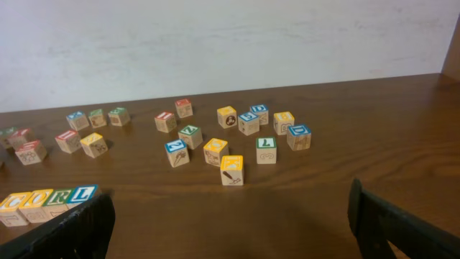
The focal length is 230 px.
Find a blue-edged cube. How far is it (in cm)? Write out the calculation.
Position in the image: (299, 132)
Edges: (299, 124), (299, 150)
Span in pixels = 150 - 124 = 26 px
Physical span ≈ 4.2 cm
Depth = focal length × physical span / span in pixels = 230 × 4.2 / 26 = 37.2 cm
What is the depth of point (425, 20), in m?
0.560
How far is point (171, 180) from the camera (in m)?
0.354
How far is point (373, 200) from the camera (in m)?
0.079
